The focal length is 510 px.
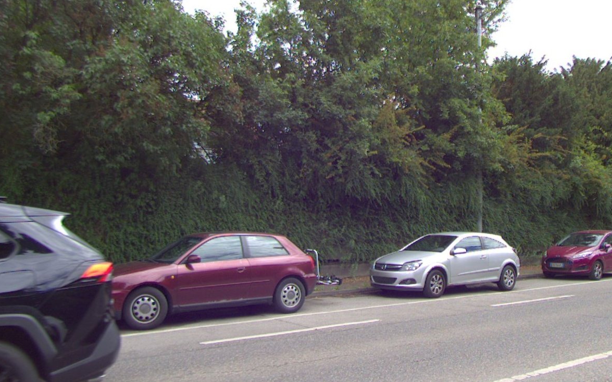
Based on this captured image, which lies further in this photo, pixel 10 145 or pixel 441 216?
pixel 441 216

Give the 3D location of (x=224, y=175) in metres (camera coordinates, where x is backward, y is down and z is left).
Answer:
(-12.29, -0.34, 1.91)

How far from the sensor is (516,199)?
18227 millimetres

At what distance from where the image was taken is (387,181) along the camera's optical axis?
14.3 m

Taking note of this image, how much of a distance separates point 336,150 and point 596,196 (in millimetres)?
12966

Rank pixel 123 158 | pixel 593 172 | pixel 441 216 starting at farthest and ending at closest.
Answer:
pixel 593 172 > pixel 441 216 > pixel 123 158

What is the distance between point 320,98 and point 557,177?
11.2 m

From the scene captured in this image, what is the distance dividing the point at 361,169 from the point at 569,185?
416 inches

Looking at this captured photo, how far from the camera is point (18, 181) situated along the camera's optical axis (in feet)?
32.5

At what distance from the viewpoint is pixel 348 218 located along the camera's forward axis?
14197 mm

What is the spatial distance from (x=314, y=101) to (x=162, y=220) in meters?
4.57

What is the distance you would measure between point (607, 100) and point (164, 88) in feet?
67.3

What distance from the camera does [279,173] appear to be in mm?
13055

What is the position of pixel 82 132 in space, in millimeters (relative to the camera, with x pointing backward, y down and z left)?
(-11599, -1214, 4879)

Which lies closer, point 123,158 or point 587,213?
point 123,158

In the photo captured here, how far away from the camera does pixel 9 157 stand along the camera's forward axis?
9.61 metres

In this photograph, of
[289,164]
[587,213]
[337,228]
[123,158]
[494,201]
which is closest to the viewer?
[123,158]

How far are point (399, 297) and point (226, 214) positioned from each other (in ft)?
14.5

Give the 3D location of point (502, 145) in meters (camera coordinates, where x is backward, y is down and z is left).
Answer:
(-17.25, -1.47, -6.73)

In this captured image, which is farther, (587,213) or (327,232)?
(587,213)

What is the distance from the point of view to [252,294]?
8.64 metres

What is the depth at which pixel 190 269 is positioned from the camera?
14.0ft

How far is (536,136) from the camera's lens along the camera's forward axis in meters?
19.0
